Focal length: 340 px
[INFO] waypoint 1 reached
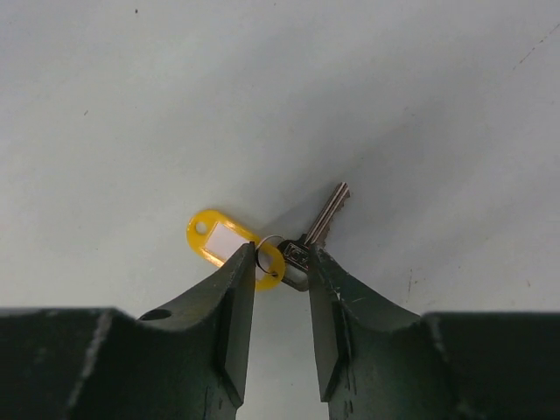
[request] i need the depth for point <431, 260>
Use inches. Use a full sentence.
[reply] Point <431, 260> lies at roughly 6 inches from the camera.
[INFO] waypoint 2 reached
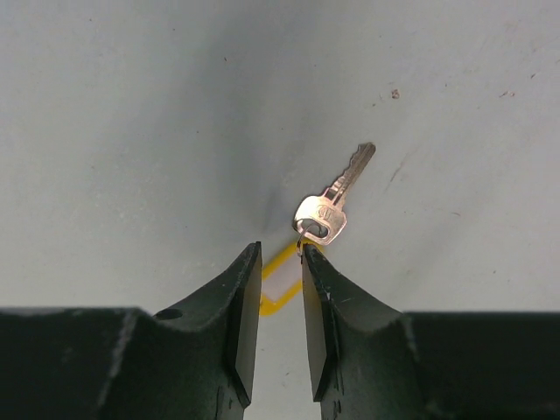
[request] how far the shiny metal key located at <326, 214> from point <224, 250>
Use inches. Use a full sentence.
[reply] The shiny metal key located at <326, 214> and point <224, 250> are 2 inches apart.
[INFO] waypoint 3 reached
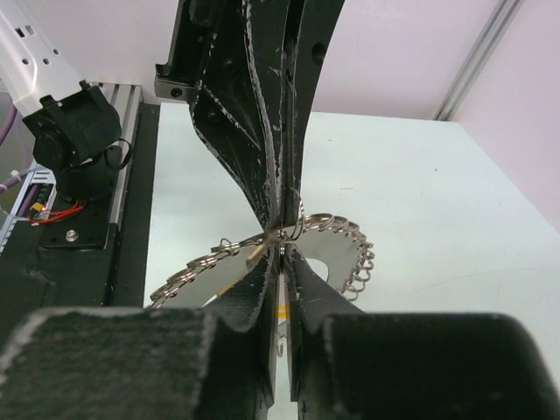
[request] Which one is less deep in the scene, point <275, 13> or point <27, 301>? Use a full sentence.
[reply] Comparing point <275, 13> and point <27, 301>, the smaller distance from the camera belongs to point <275, 13>.
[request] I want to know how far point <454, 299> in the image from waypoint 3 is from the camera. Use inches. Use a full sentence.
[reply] Measured from the camera, point <454, 299> in the image from waypoint 3 is 19 inches away.
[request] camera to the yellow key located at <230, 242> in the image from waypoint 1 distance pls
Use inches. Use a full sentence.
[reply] The depth of the yellow key located at <230, 242> in the image from waypoint 1 is 6 inches.
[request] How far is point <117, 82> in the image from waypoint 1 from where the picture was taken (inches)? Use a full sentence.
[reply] Point <117, 82> in the image from waypoint 1 sits 6 inches from the camera.
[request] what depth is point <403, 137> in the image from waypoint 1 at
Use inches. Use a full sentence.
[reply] Point <403, 137> in the image from waypoint 1 is at a depth of 6 inches.
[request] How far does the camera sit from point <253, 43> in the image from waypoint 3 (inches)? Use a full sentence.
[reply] The depth of point <253, 43> in the image from waypoint 3 is 5 inches.
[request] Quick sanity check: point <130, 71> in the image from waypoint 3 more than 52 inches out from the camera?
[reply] no
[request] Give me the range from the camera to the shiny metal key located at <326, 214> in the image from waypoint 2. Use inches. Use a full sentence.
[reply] The shiny metal key located at <326, 214> in the image from waypoint 2 has a depth from the camera of 7 inches.
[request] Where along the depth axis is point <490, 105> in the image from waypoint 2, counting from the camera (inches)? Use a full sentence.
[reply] Point <490, 105> in the image from waypoint 2 has a depth from the camera of 7 inches.
